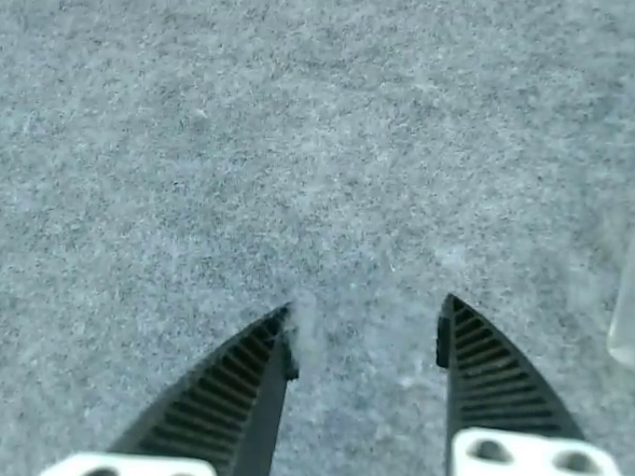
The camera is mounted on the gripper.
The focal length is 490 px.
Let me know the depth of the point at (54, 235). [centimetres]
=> Roughly 20.7 centimetres from the viewpoint.
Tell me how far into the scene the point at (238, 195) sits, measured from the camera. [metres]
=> Close to 0.189 metres.
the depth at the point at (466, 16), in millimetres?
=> Roughly 183 millimetres from the viewpoint.
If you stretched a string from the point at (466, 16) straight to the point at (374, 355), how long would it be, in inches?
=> 5.1 inches
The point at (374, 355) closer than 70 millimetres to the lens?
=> No
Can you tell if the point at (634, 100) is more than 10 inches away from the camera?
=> No
